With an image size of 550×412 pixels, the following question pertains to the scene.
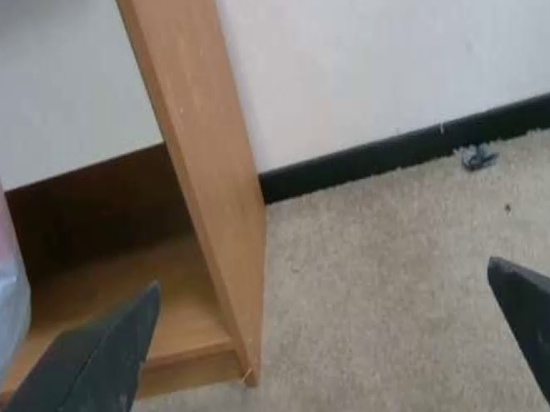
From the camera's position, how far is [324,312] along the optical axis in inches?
23.20

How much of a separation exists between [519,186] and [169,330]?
594 mm

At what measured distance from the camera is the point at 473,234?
626 millimetres

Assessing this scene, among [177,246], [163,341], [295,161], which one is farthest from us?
[295,161]

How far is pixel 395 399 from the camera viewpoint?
471mm

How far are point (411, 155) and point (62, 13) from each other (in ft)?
2.101

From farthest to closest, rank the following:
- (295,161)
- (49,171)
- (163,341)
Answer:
1. (295,161)
2. (163,341)
3. (49,171)

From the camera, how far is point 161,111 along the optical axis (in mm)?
403

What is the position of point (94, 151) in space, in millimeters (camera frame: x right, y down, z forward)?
(-179, -40, 412)

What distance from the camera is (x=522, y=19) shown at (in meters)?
0.721

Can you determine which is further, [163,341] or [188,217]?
[188,217]

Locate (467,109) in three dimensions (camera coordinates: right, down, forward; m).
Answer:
(0.379, -0.143, 0.788)

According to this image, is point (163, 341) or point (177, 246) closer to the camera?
point (163, 341)

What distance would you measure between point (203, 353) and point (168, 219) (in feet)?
0.852

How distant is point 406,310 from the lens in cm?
55.6

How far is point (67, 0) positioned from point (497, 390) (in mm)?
529

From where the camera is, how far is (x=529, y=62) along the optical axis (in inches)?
29.64

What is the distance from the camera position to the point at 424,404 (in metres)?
0.458

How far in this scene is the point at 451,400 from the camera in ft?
1.482

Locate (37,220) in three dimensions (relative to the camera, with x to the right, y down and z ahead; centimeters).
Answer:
(-43.8, 2.1, 76.3)

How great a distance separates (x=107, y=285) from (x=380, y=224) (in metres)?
0.453

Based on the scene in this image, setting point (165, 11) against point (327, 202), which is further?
point (327, 202)

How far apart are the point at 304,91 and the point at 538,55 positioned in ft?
1.457
